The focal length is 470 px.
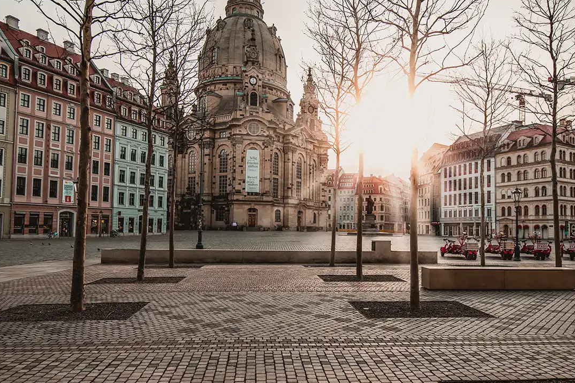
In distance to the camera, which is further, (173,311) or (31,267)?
(31,267)

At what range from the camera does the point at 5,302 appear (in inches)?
447

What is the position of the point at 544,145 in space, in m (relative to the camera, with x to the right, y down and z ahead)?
(41.53, -7.38, 72.19)

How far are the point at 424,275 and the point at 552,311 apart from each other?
4.08 m

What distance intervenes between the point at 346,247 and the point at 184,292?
911 inches

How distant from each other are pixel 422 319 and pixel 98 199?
58127 millimetres

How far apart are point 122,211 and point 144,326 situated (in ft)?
198

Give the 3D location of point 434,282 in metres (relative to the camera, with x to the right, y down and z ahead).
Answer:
(4.36, 2.69, 13.52)

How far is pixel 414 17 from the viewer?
1097cm

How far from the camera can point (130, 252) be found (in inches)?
860

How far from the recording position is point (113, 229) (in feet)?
208

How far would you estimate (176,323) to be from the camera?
8974 mm

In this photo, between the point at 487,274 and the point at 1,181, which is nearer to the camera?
the point at 487,274

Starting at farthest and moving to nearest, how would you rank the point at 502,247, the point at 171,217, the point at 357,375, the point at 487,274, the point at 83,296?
the point at 502,247 > the point at 171,217 > the point at 487,274 > the point at 83,296 > the point at 357,375

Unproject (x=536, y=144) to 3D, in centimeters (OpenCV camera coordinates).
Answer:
(4125, -774, 7409)

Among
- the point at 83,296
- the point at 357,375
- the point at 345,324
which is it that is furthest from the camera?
the point at 83,296

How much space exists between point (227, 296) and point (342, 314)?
3604 millimetres

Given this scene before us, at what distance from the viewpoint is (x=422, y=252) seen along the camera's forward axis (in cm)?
2278

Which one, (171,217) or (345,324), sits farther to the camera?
(171,217)

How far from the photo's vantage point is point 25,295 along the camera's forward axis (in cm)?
1247

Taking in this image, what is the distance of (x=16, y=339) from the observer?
780 cm

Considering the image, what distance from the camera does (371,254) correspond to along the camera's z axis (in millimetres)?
22522

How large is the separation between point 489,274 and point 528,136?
72481 millimetres
